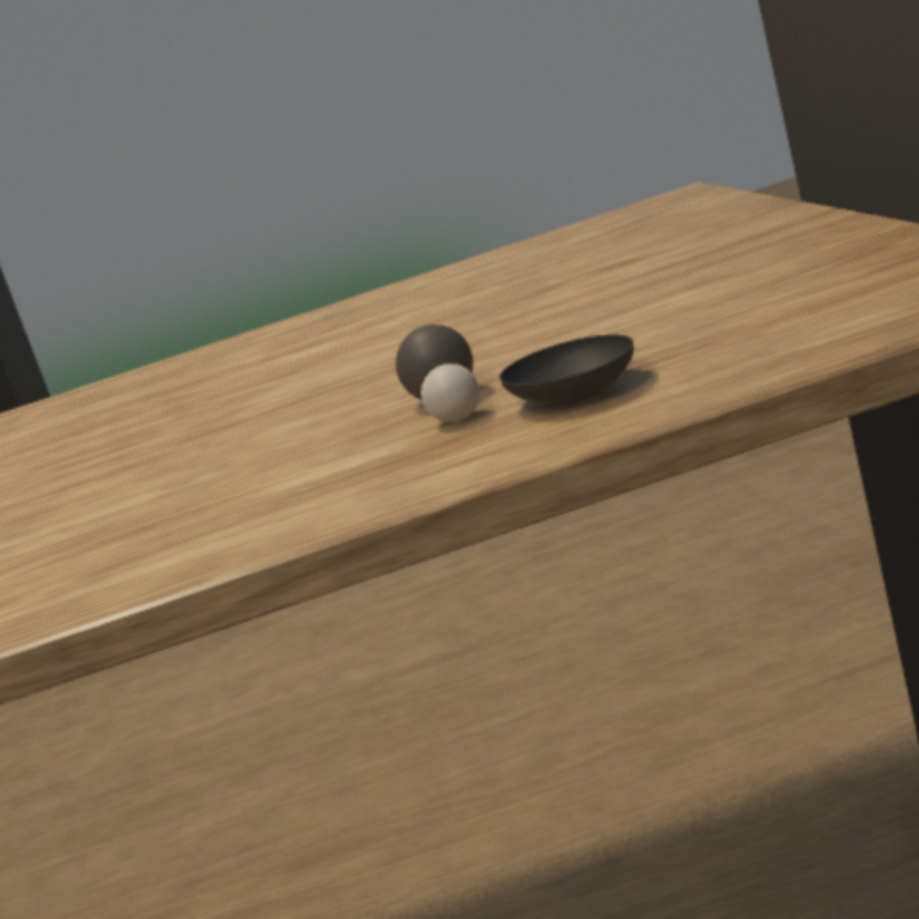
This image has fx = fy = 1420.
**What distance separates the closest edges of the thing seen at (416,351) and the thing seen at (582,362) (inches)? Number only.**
1.8

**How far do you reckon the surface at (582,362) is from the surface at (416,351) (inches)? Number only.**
4.6

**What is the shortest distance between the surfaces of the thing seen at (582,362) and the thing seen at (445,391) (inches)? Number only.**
0.7

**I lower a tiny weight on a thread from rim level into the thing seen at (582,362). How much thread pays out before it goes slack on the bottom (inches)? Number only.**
0.8

